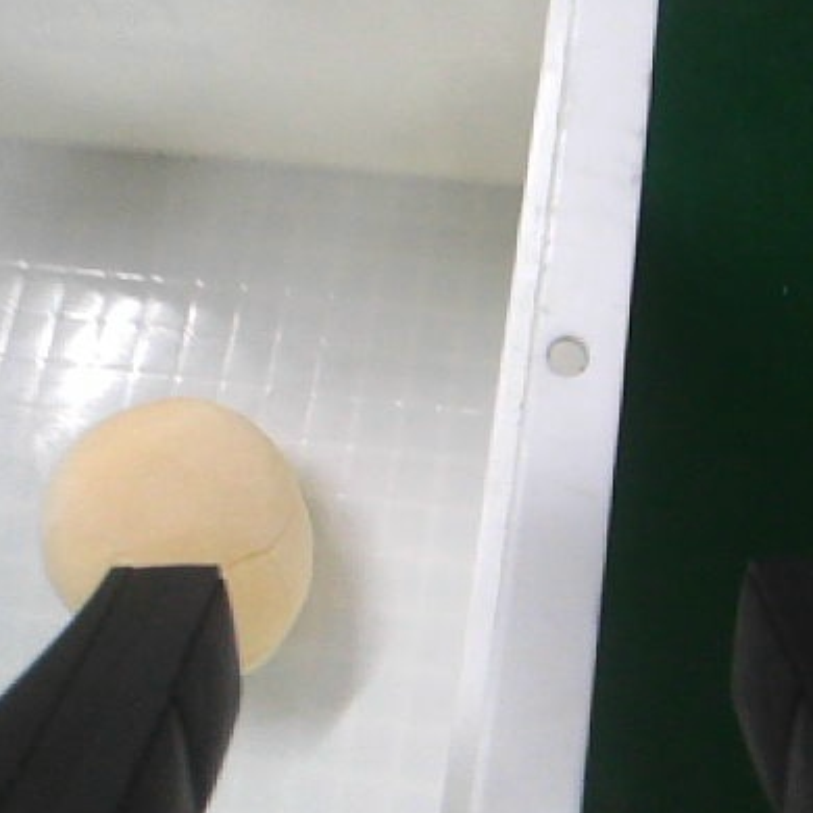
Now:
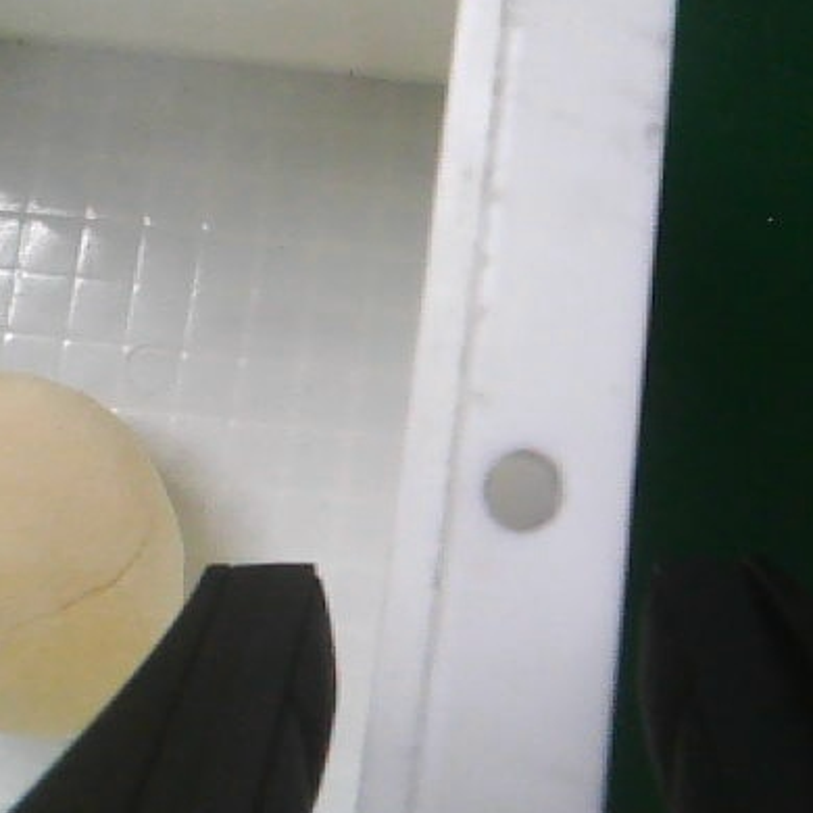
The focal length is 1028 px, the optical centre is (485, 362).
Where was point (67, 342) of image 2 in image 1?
[224, 384]
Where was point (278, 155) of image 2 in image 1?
[387, 241]
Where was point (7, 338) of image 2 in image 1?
[177, 381]
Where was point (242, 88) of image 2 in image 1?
[360, 192]
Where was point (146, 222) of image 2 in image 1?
[287, 293]
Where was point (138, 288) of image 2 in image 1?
[278, 343]
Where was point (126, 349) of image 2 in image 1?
[267, 390]
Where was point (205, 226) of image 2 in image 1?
[330, 295]
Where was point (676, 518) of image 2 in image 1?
[709, 522]
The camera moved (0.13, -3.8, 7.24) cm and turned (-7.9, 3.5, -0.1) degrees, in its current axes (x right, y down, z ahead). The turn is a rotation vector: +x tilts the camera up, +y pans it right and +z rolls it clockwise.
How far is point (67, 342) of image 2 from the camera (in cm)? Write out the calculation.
Same point in image 1: (224, 384)
Lens distortion: small
With the camera's turn undone = (224, 384) rotated by (7.9, -3.5, 0.1) degrees = (154, 240)
Shift in y = 240 − 342 = -102 px
Pixels from centre = 240 − 362 = -122 px
Depth = (focal length × move down − pixels from centre × move ahead) / shift = (1028 × (-3.8) − (-122) × 7.24) / (-102) = (-3906.4 − (-883.28)) / (-102) = -3023.12 / (-102) = 29.6 cm
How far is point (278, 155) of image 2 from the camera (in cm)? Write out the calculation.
Same point in image 1: (387, 241)
Lens distortion: small
With the camera's turn undone = (387, 241) rotated by (7.9, -3.5, 0.1) degrees = (320, 92)
Shift in y = 92 − 155 = -63 px
Pixels from centre = 92 − 362 = -270 px
Depth = (focal length × move down − pixels from centre × move ahead) / shift = (1028 × (-3.8) − (-270) × 7.24) / (-63) = (-3906.4 − (-1954.8)) / (-63) = -1951.6 / (-63) = 31.0 cm
